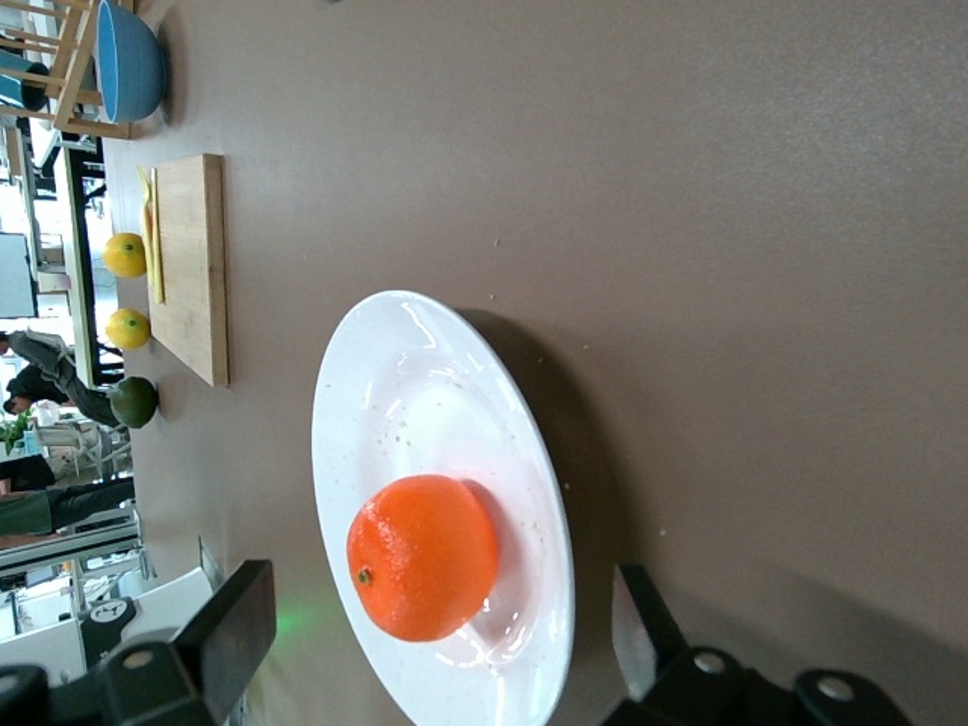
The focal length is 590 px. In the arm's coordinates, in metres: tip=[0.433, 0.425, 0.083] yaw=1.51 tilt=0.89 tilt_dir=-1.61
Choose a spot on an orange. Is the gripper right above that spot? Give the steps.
Orange: pixel (421, 543)
Spot straight below the gripper: (644, 501)
Gap right in the image ≈ -0.079 m
Gap up in the image ≈ -0.029 m
Image right, in the arm's axes = (cos(yaw), sin(yaw)) = (cos(1.51), sin(1.51)) = (0.061, 0.998)
Image up, in the arm's axes = (-sin(yaw), cos(yaw)) = (-0.998, 0.061)
Move = gap right × image right + gap up × image up = -0.079 × (0.061, 0.998) + (-0.029) × (-0.998, 0.061) = (0.024, -0.081) m
Goal = tip + move = (0.433, 0.425) + (0.024, -0.081) = (0.457, 0.344) m
Length of the move = √(0.024² + (-0.081)²) = 0.084 m
Lined up (within 0.02 m)? 0.084 ≥ 0.02, so no
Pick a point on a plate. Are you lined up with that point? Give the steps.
Plate: pixel (418, 397)
Spot straight below the gripper: (644, 501)
Gap right in the image ≈ -0.145 m
Gap up in the image ≈ 0.021 m
Image right, in the arm's axes = (cos(yaw), sin(yaw)) = (cos(1.51), sin(1.51)) = (0.061, 0.998)
Image up, in the arm's axes = (-sin(yaw), cos(yaw)) = (-0.998, 0.061)
Move = gap right × image right + gap up × image up = -0.145 × (0.061, 0.998) + 0.021 × (-0.998, 0.061) = (-0.030, -0.143) m
Goal = tip + move = (0.433, 0.425) + (-0.030, -0.143) = (0.403, 0.282) m
Length of the move = √((-0.030)² + (-0.143)²) = 0.146 m
Lined up (within 0.02 m)? 0.146 ≥ 0.02, so no
